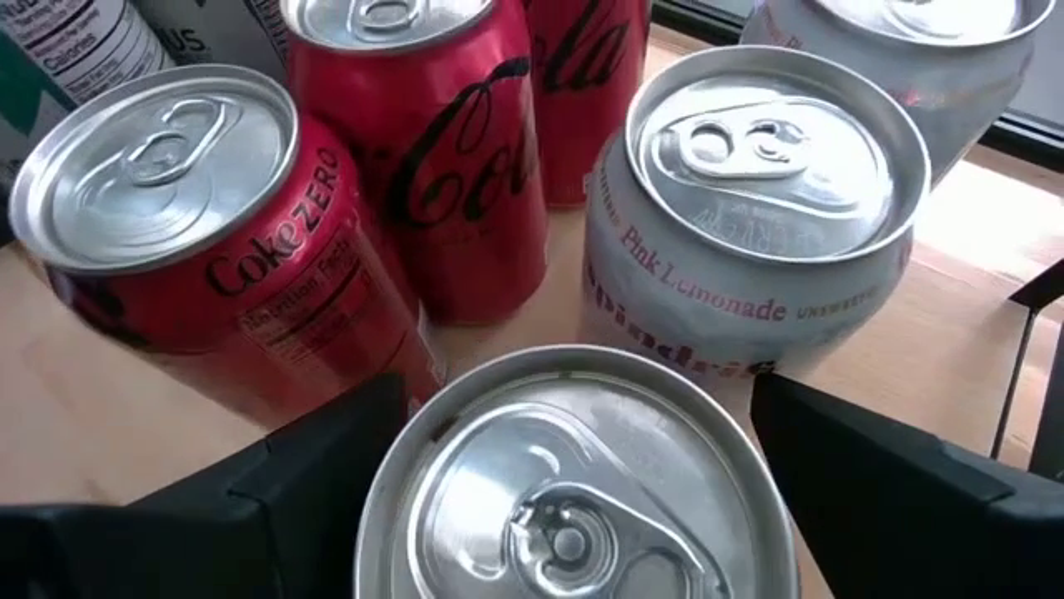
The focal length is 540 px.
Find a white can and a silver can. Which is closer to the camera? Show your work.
White can: pixel (762, 173), depth ≈ 9.7 cm
Silver can: pixel (574, 481), depth ≈ 7.2 cm
Depths: 7.2 < 9.7
Closer to the camera: silver can
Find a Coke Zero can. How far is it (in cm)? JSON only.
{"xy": [187, 210], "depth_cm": 10.0}
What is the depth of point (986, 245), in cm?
39.6
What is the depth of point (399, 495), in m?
0.07
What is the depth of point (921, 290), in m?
0.22
